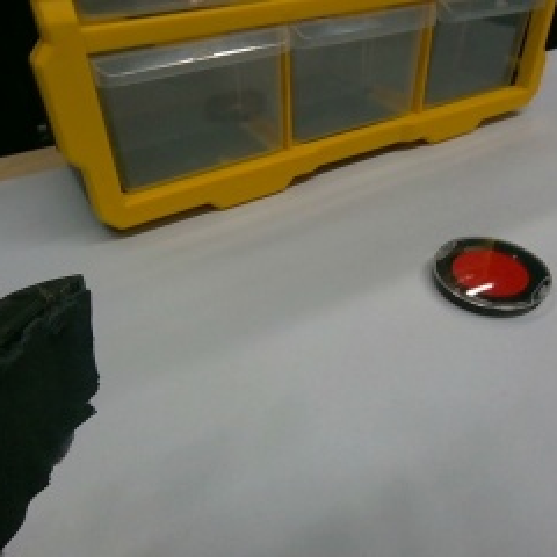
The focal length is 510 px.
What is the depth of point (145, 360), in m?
0.237
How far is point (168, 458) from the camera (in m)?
0.198
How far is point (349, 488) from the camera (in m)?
0.187
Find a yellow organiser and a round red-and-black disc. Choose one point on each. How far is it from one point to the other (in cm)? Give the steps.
Yellow organiser: at (210, 96), depth ≈ 30.1 cm
Round red-and-black disc: at (490, 275), depth ≈ 27.1 cm
Difference in the image plane ≈ 19.0 cm
Depth difference = 30.1 − 27.1 = 3.0 cm
Total distance = √(difference in the image plane² + depth difference²) = √(19.0² + 3.0²) = 19.2 cm
